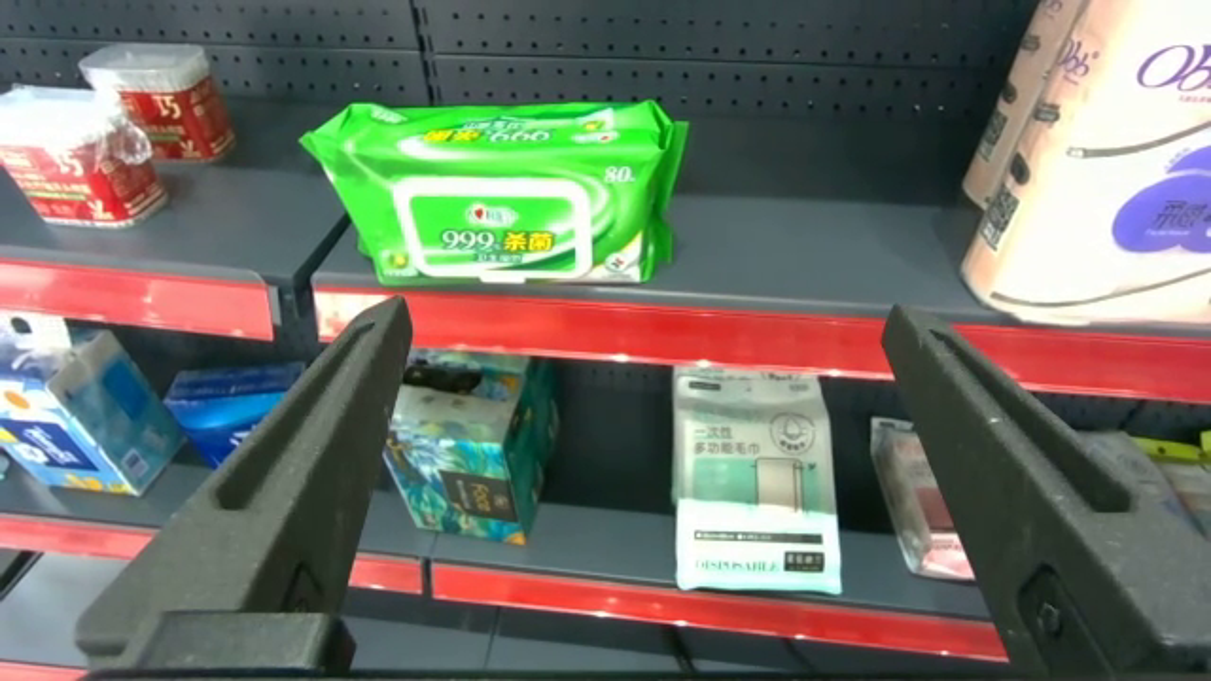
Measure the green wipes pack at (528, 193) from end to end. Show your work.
Real size ≈ 19.4 cm
Edge pixels: (339, 195), (671, 192)
Size in pixels = √((671 - 339)² + (195 - 192)²) = 332 px
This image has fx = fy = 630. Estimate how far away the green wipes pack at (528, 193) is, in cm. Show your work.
Distance from the camera = focal length × real size / size in pixels = 630 × 19.4 / 332 = 36.8 cm
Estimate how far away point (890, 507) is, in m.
0.72
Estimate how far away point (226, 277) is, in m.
0.41
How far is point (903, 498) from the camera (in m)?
0.70
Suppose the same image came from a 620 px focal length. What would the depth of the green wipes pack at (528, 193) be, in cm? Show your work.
Distance from the camera = focal length × real size / size in pixels = 620 × 19.4 / 332 = 36.2 cm
